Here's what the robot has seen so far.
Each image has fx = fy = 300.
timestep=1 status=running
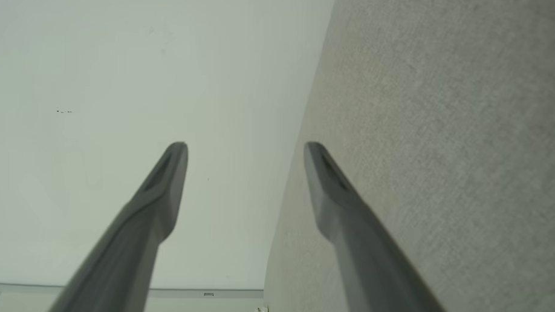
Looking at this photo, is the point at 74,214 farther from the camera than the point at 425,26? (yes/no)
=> yes
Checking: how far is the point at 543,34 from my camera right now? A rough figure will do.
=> around 127 mm
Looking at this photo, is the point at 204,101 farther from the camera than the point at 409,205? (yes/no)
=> yes
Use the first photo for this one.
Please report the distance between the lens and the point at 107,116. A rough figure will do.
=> around 656 mm
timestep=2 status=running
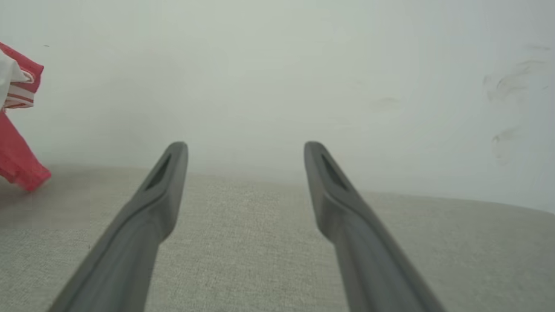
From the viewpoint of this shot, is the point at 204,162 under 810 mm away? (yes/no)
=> yes
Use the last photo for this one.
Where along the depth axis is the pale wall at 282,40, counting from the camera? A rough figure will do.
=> around 493 mm
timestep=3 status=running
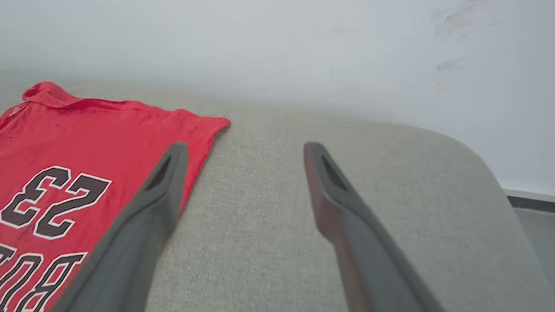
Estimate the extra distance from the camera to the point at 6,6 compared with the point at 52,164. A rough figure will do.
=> around 243 mm
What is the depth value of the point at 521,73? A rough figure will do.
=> around 575 mm
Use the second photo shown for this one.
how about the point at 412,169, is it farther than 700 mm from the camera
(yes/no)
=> no
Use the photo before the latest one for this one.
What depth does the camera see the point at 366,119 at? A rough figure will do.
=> around 544 mm
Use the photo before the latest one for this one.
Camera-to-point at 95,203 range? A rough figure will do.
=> around 326 mm
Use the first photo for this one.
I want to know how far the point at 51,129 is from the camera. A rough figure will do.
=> around 660 mm
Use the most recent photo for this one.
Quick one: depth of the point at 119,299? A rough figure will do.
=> around 59 mm
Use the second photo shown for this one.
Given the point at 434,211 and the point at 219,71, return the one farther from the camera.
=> the point at 219,71
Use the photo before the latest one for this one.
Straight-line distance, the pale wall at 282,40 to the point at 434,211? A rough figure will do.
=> around 338 mm
